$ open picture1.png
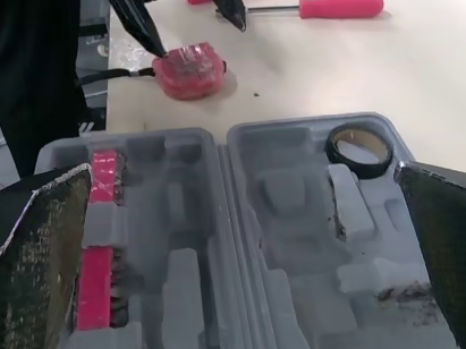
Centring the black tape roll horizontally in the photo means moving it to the left.
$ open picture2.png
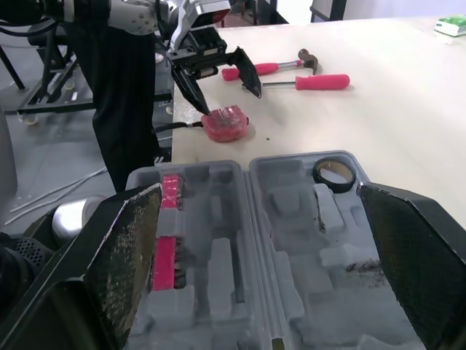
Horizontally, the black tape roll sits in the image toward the right.
